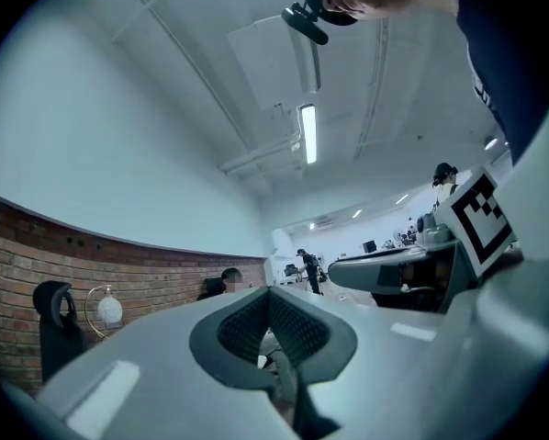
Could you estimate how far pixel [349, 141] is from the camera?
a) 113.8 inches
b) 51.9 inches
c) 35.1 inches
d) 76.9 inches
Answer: a)
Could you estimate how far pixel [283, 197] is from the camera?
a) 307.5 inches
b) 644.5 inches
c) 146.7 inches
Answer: c)
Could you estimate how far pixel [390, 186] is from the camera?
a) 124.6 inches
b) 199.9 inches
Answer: a)
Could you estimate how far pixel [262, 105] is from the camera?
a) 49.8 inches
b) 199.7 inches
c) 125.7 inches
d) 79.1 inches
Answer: a)
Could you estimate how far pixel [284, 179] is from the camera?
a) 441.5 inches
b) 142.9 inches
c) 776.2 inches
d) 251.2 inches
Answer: b)
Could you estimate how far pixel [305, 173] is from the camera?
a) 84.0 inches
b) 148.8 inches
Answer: b)
